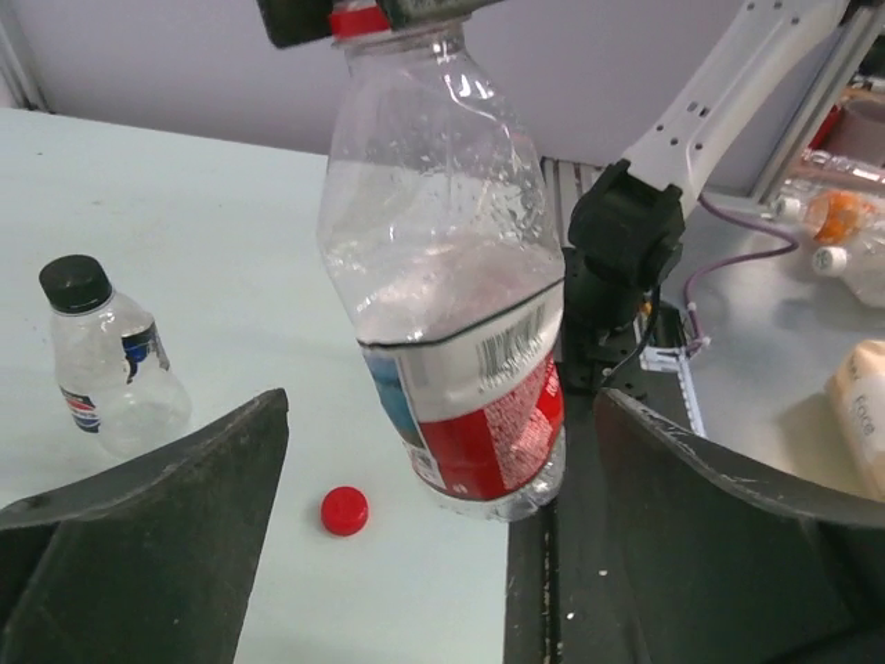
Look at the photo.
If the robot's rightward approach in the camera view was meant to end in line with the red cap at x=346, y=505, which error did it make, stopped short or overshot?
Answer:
Overshot.
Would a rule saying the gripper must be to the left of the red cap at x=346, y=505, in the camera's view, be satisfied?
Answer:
No.
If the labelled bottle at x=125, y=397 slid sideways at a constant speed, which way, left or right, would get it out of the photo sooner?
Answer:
Left.
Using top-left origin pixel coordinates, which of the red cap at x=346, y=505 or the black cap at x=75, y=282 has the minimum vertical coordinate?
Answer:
The black cap.
